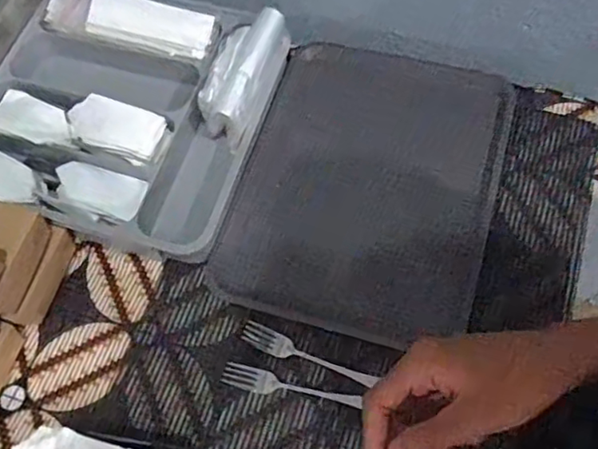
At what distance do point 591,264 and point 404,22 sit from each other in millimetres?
703

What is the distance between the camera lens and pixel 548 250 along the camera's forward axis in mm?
654

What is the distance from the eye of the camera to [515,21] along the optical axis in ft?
2.481

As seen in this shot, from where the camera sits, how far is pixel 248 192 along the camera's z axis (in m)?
0.693

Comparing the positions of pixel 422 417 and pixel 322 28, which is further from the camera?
pixel 322 28

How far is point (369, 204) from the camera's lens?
69.3 cm

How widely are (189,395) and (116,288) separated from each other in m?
0.151

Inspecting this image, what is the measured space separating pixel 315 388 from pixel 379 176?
0.251 metres

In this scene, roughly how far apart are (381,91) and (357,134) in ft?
0.222

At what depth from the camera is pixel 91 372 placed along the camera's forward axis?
0.644m

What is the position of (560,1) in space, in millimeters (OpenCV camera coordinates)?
(315, -269, 718)

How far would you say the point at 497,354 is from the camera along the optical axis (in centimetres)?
36.3

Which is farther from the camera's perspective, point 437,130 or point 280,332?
point 437,130

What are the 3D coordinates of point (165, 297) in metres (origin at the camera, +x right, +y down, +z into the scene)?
(-0.146, 0.080, 0.671)

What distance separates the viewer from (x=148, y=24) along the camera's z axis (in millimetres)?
750

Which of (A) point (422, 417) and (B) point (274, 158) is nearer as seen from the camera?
(A) point (422, 417)

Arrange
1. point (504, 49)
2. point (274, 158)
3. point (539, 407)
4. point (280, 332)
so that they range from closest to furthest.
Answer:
point (539, 407)
point (280, 332)
point (274, 158)
point (504, 49)

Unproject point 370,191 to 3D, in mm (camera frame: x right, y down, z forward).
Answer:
(83, -38, 697)

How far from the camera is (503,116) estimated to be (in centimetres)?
71.2

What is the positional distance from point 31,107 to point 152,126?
0.146 m

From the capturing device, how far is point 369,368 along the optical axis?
2.001ft

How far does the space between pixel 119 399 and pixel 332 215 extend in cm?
30.0

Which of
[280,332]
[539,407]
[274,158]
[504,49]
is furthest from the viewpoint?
[504,49]
